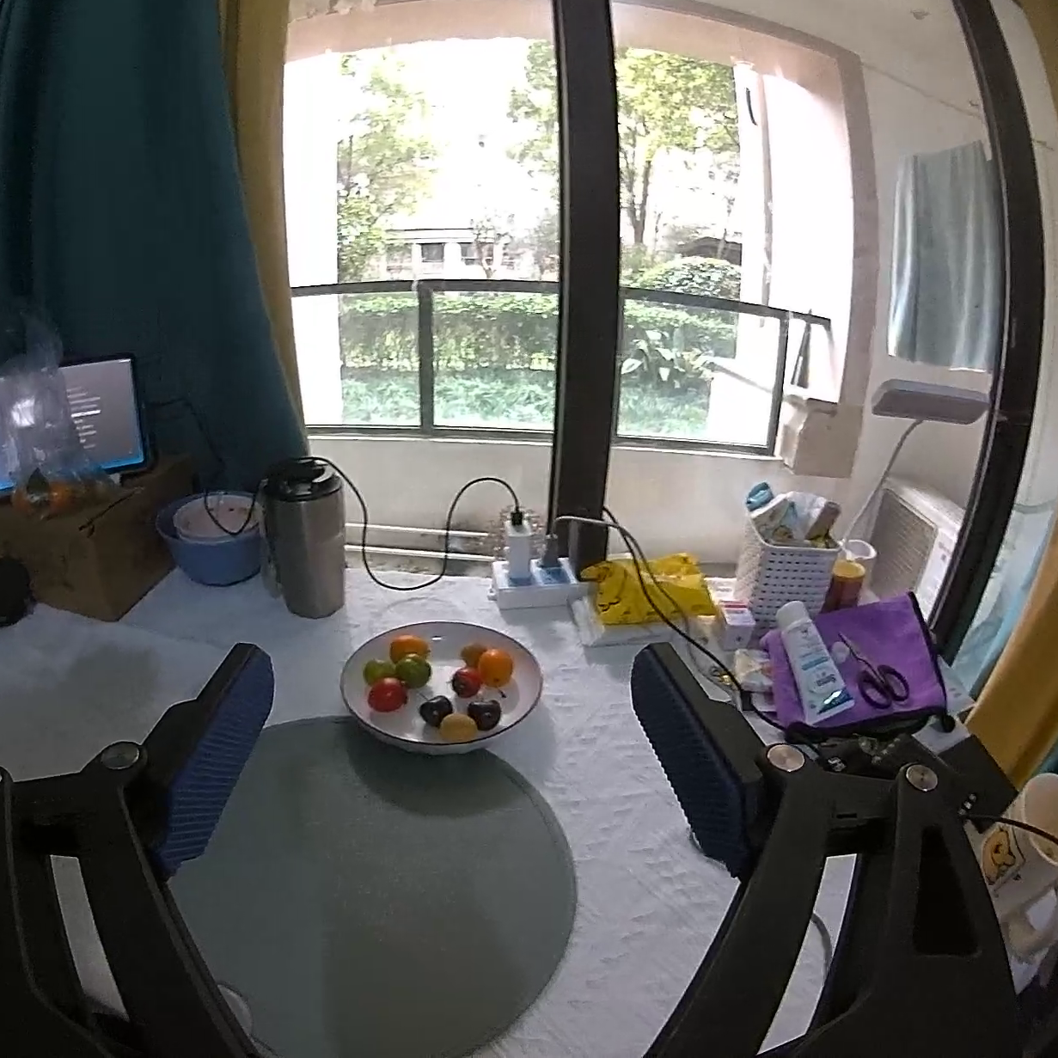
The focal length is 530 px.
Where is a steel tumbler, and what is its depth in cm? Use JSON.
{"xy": [306, 543], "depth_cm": 55.1}
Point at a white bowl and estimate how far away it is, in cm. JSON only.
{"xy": [528, 670], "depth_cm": 47.0}
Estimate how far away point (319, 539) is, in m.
0.554
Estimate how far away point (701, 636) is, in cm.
52.3
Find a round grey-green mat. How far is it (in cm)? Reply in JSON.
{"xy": [374, 870], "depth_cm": 29.4}
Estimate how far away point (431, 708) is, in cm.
41.6
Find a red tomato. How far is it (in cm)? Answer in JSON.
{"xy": [387, 694], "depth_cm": 43.4}
